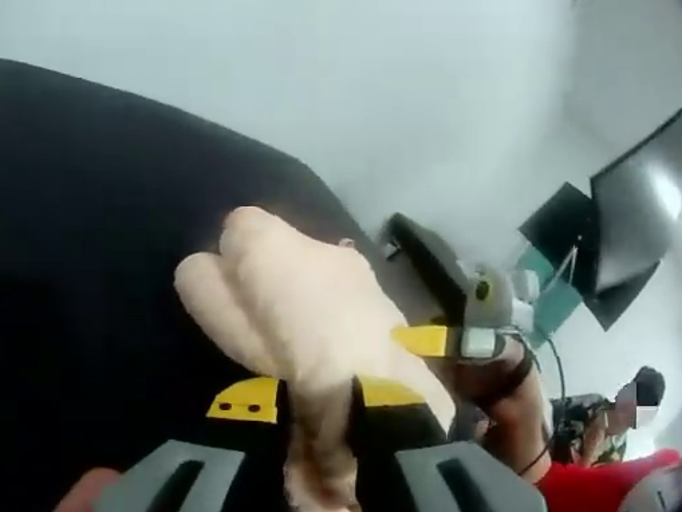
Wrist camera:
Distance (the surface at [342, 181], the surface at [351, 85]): 11.8in
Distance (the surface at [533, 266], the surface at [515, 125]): 27.9in
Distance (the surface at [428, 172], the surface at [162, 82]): 36.5in
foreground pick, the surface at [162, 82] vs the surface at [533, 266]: The surface at [162, 82]
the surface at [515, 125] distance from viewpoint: 44.1in
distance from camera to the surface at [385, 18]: 17.4in
